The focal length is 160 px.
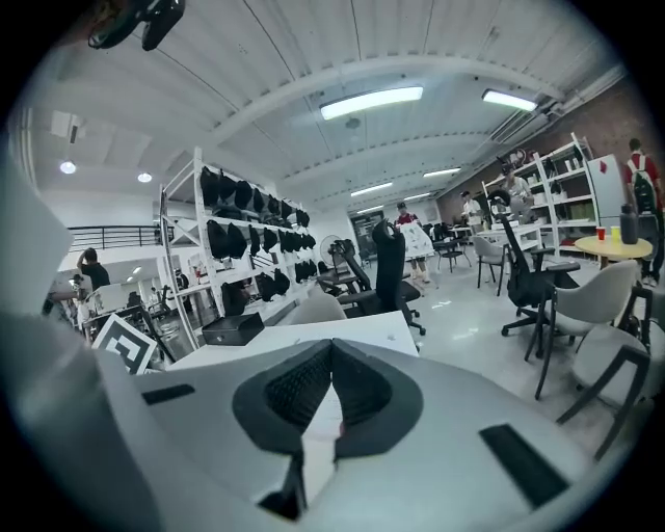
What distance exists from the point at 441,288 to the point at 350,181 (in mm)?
3373

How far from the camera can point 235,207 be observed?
117.9 centimetres

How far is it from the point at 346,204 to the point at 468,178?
3.79 meters

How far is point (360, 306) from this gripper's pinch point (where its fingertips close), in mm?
793

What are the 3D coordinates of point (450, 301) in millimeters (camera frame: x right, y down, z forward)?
(1510, 490, 1689)

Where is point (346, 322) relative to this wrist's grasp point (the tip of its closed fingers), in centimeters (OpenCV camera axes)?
(5.7, 14.6, 39.9)

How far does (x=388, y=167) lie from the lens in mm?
3501

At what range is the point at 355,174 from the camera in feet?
11.71

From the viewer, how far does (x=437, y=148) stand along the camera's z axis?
268.7 centimetres

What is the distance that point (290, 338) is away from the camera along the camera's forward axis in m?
0.48

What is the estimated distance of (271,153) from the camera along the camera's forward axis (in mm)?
2168

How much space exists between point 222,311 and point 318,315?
1.897 ft

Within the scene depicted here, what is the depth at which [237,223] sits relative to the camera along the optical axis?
3.527 feet

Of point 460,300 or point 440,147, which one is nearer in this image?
point 460,300

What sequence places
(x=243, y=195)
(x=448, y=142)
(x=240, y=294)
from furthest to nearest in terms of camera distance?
(x=448, y=142), (x=243, y=195), (x=240, y=294)

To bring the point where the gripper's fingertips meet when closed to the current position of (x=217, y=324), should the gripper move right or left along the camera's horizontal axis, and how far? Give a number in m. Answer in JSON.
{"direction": "left", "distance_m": 0.472}

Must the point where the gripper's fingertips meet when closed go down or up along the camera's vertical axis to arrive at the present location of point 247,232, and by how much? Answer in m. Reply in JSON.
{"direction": "up", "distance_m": 0.314}

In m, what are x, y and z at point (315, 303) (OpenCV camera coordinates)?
(-0.091, 0.225, 0.852)

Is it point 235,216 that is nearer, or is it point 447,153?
point 235,216

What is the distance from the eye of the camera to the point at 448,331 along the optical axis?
1.20 metres

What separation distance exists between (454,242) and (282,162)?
366.5 cm

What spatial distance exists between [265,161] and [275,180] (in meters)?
0.72

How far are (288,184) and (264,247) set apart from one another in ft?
7.82

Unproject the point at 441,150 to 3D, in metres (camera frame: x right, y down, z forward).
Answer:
(2.574, -2.671, 2.765)

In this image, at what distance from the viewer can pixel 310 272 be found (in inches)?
84.00

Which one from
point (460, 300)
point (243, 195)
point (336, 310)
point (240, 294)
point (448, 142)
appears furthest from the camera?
point (448, 142)

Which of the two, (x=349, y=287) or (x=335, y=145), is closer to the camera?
(x=349, y=287)
